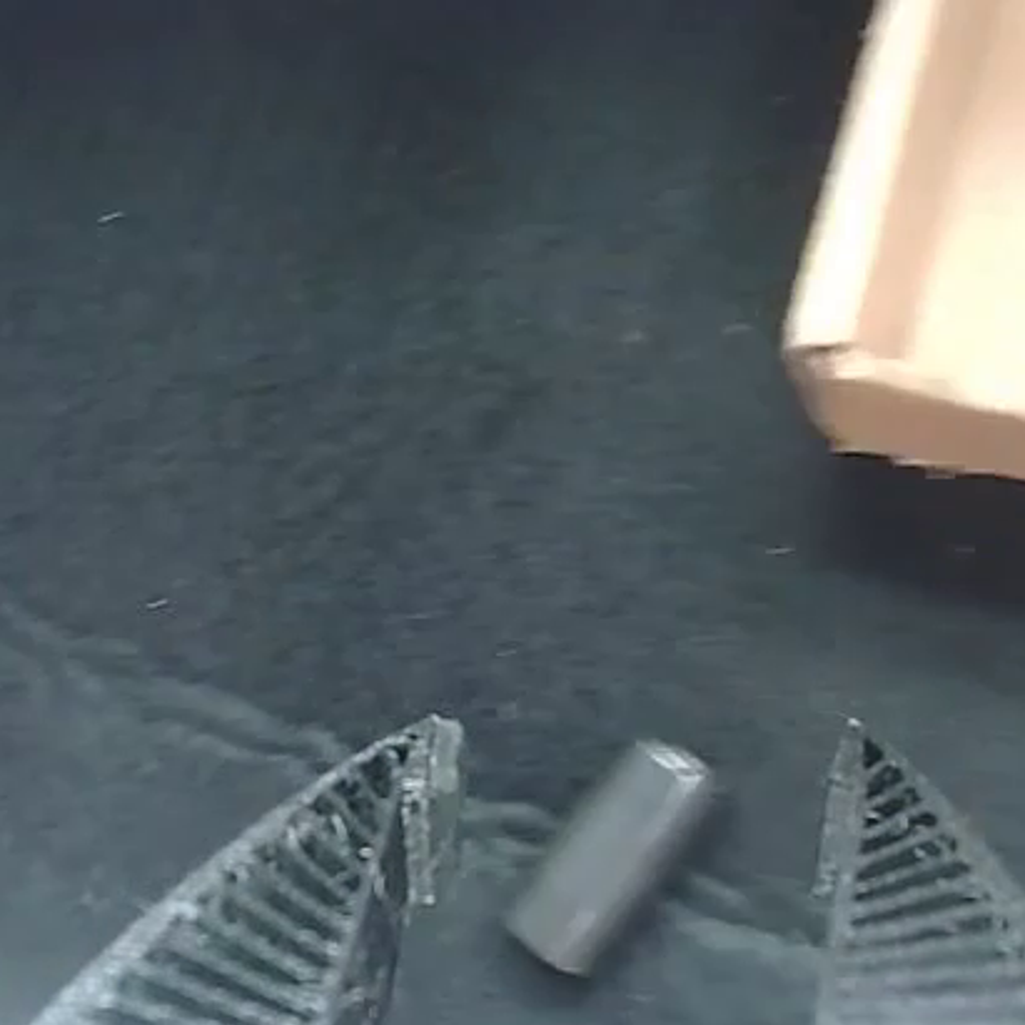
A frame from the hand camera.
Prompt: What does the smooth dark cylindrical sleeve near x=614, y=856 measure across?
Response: 0.6 inches.

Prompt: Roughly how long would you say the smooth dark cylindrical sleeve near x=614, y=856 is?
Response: 1.6 inches.

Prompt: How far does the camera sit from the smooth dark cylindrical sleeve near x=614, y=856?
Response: 7.0 inches.

